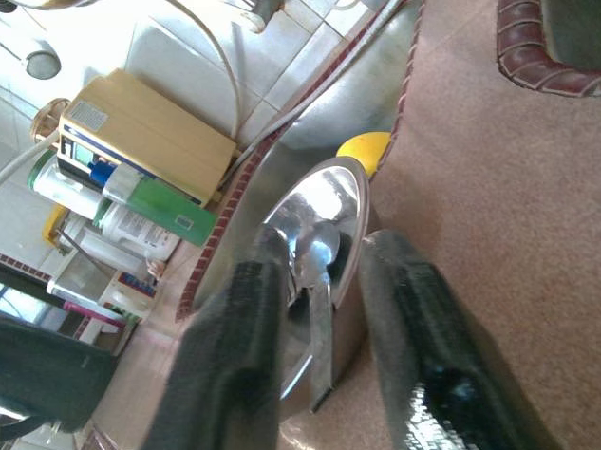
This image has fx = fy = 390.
<question>How far do you reckon the surface at (3, 283) is from the surface at (53, 138)? I need it in centimetres.</question>
<answer>Just about 59.7cm.</answer>
<question>If I'm looking through this camera, how far away is the surface at (328, 229)? I need it in centimetres.</question>
<answer>About 20.1cm from the camera.</answer>
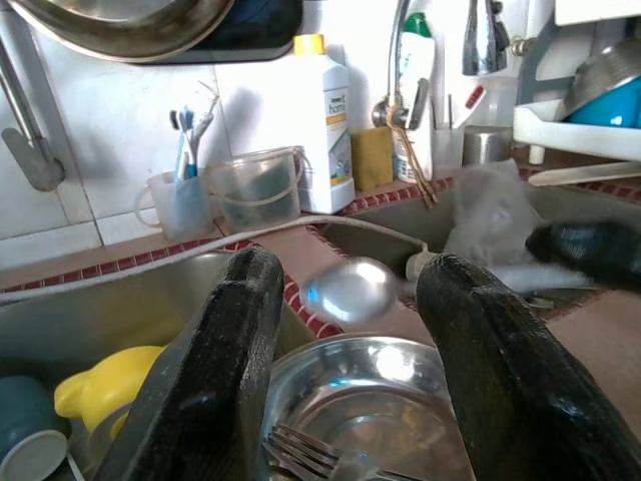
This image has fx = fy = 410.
<question>How far do you reckon the surface at (269, 324) is from the bowl at (387, 395)? I need it in centimetres.</question>
<answer>Just about 16.9cm.</answer>
<question>If I'm looking through this camera, how far away is the bowl at (387, 395)? I need it in centimetres.</question>
<answer>About 23.1cm from the camera.</answer>
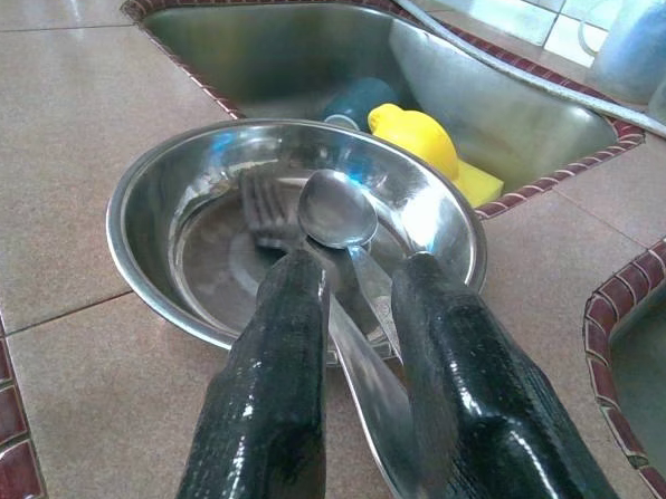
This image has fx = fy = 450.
<question>How far do you reckon the spoon at (338, 212) is from the fork at (262, 207)? I need it in centimetres.</question>
<answer>Just about 3.4cm.</answer>
<question>If I'm looking through this camera, how far away is the surface at (465, 358)? I need it in centimetres.</question>
<answer>About 6.3cm from the camera.</answer>
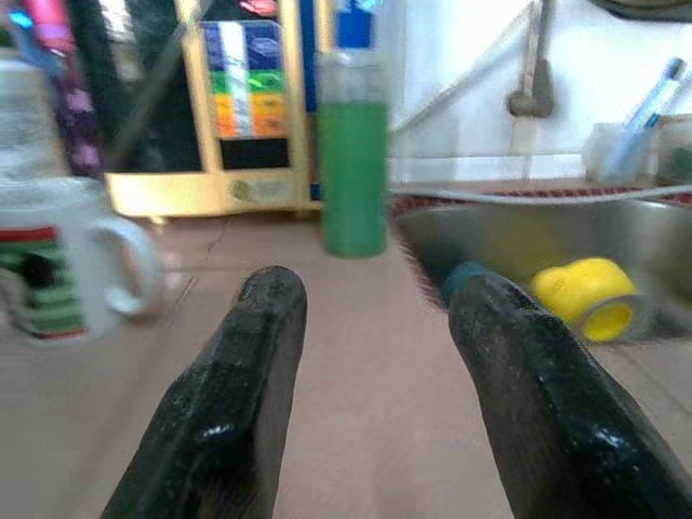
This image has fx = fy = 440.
<question>How far do you reckon the tiled desk at (358, 358) is from the green soap bottle at (351, 162)? I need it in centimetres.</question>
<answer>Just about 16.4cm.</answer>
<question>If I'm looking through this camera, how far away is the tiled desk at (358, 358)? I need it in centimetres.</question>
<answer>About 25.3cm from the camera.</answer>
